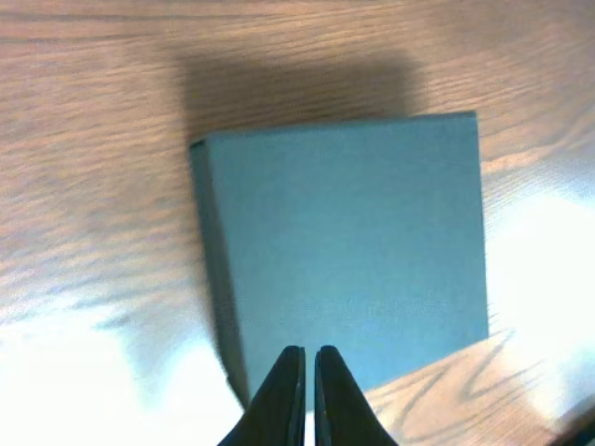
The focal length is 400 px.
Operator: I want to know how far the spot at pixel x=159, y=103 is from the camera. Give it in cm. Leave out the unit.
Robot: 28.6
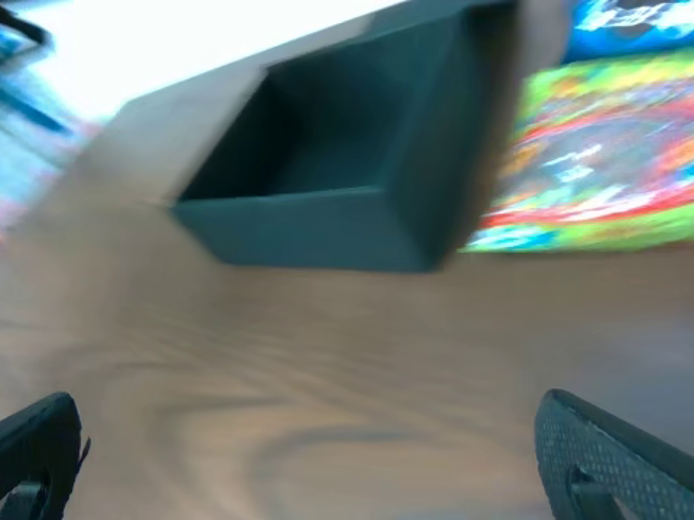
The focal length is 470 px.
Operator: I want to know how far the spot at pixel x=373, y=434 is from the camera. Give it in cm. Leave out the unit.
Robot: 25.2
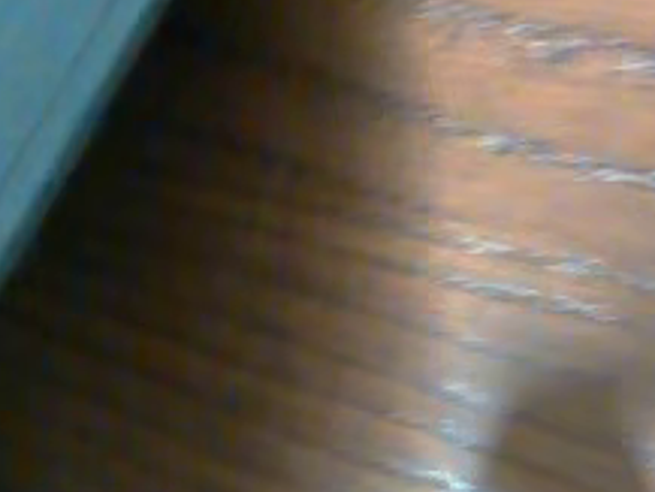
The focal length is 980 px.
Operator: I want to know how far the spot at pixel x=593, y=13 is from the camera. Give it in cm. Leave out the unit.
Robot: 10.9
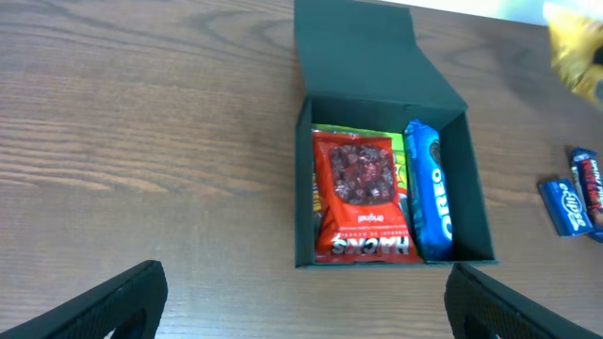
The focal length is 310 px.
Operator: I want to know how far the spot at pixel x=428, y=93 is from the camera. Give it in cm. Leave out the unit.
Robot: 37.3
